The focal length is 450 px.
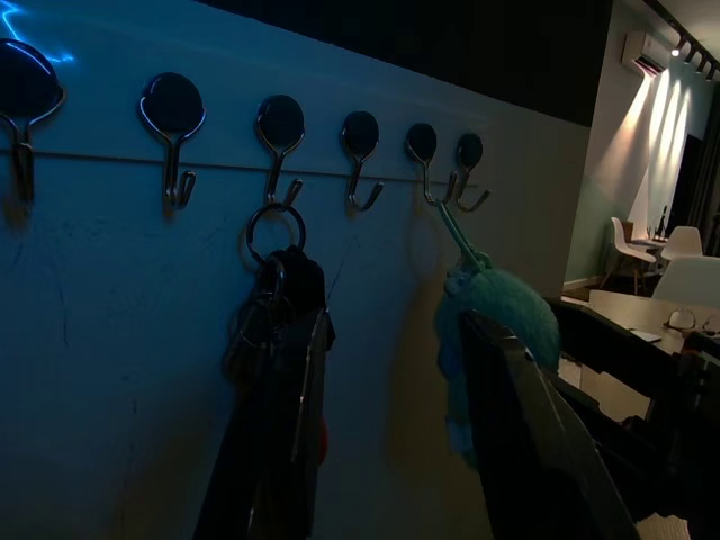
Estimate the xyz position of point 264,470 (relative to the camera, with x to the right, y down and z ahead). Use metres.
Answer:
(-0.014, 0.030, 0.066)

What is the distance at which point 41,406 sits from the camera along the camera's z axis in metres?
0.133

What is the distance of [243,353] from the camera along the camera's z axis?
0.168 meters

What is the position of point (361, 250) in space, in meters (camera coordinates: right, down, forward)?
(0.001, -0.008, 0.213)

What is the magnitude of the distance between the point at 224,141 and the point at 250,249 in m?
0.038

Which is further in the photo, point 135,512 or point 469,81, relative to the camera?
point 469,81

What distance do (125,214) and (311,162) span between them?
72 mm

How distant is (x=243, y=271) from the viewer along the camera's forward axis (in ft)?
0.556

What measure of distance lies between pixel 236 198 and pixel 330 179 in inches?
1.76

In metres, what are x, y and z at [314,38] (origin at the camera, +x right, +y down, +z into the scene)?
(-0.018, -0.088, 0.175)

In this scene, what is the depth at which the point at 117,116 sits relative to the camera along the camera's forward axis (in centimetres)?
13.1

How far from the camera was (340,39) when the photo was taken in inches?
7.21

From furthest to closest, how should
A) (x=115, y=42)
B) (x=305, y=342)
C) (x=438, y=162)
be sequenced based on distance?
1. (x=438, y=162)
2. (x=115, y=42)
3. (x=305, y=342)

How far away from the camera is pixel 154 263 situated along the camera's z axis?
0.147m

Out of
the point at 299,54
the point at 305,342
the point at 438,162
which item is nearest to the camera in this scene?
the point at 305,342

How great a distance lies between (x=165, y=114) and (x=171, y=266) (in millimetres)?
48

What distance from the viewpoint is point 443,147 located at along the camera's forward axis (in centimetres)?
24.0

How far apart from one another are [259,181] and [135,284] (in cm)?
5.6

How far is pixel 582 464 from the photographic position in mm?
66

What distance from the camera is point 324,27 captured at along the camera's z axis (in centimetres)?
17.7

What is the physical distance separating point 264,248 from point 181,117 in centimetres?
5.5

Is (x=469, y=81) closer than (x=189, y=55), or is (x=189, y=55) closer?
(x=189, y=55)
